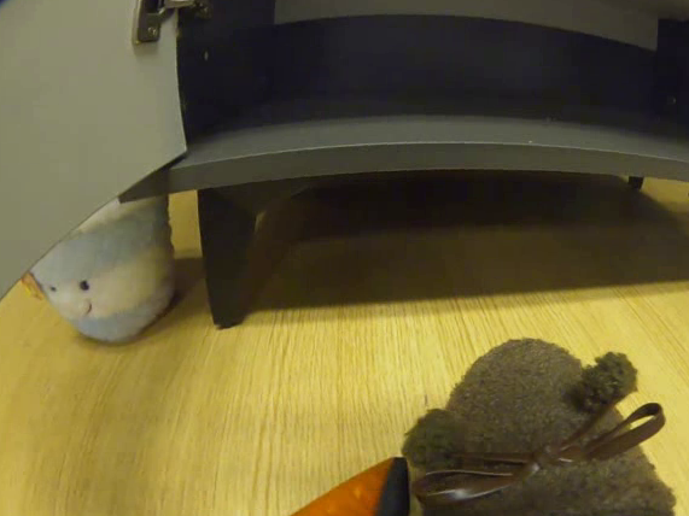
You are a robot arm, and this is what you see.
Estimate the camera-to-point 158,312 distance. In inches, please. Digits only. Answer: 11.4
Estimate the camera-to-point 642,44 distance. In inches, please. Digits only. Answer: 12.2
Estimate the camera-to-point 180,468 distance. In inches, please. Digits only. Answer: 6.8
